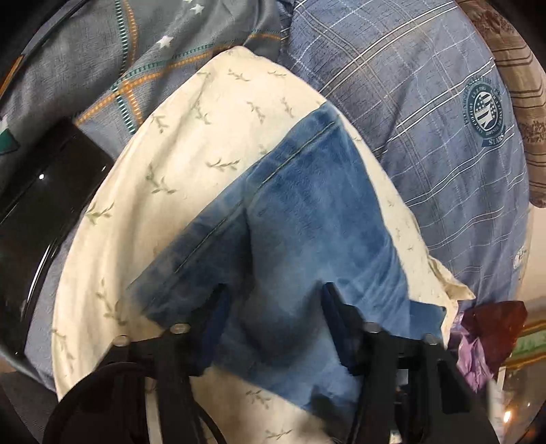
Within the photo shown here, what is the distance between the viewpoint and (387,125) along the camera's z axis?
0.324 metres

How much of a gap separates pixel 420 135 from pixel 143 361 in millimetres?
475

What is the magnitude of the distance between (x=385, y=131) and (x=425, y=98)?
0.126 metres

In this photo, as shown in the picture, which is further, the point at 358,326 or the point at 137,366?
the point at 358,326

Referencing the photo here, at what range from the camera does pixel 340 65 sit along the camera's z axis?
0.308 meters

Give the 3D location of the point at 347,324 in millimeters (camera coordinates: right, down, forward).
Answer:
(31, 40, 78)

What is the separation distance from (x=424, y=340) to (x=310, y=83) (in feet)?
1.407

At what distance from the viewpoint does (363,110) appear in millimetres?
329

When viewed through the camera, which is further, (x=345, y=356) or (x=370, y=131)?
(x=370, y=131)

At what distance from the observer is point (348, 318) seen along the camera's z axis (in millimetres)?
82

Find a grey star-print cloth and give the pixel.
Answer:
[119,61]

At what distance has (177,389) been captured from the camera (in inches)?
1.59

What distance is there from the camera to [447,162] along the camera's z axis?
29.8cm

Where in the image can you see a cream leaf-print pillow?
(191, 143)

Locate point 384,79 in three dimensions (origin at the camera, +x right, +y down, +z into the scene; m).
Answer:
(0.218, -0.292, 0.292)

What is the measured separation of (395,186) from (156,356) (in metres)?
0.428

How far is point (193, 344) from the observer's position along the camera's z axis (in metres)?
0.063

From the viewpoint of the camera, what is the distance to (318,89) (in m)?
0.338

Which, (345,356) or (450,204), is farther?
(450,204)
